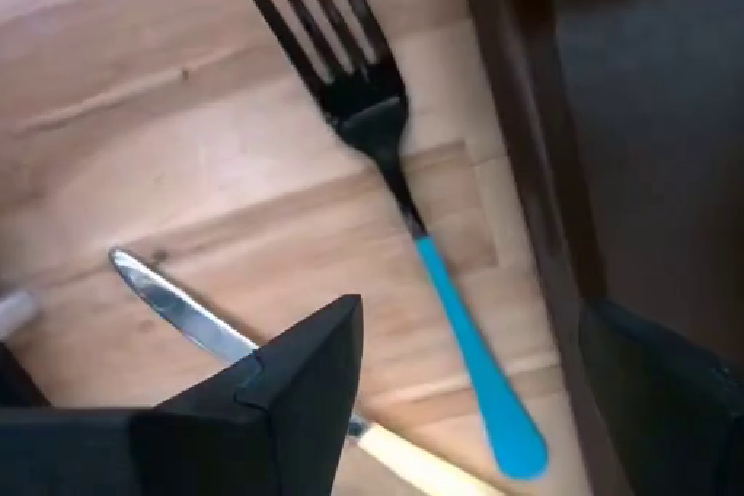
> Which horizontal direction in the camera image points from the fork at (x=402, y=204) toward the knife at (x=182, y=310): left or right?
left
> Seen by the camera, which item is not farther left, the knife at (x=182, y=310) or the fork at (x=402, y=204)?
the fork
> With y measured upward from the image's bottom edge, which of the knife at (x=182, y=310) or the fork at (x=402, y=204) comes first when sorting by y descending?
the fork
